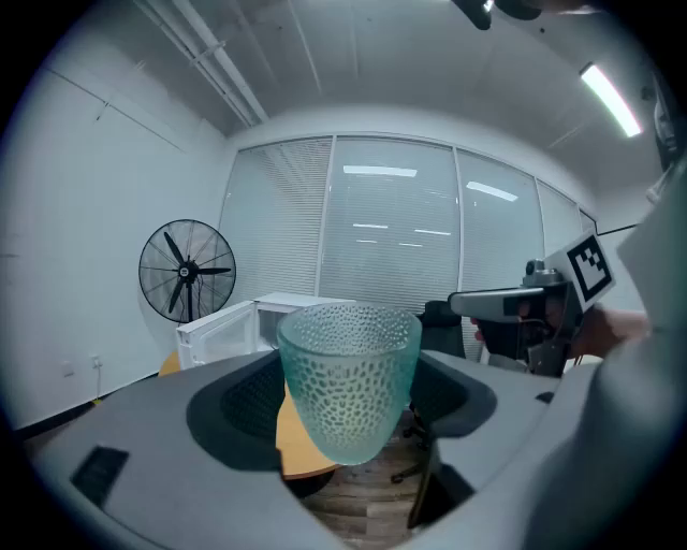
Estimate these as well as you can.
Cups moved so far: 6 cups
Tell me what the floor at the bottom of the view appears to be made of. The floor appears to be made of wood or wood-look planks.
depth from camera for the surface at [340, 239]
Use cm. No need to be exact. 120 cm
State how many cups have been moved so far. So far, 6 cups have been moved.
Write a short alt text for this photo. A fisheye view from a gripper holding a textured, pale green translucent cup in a white room with glass partitions.
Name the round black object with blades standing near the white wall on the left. It is a black fan with a round wire guard.
